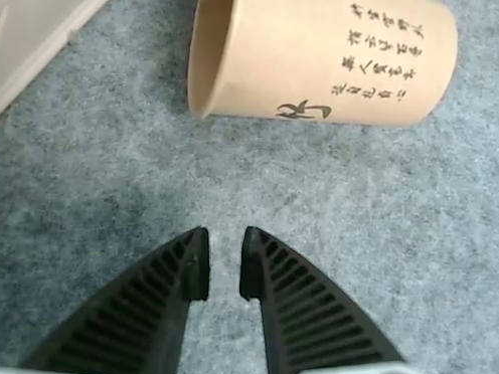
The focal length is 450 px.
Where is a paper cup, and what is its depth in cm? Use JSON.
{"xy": [305, 36], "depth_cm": 14.2}
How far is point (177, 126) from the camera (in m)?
0.184
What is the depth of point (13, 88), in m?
0.172
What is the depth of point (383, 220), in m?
0.187
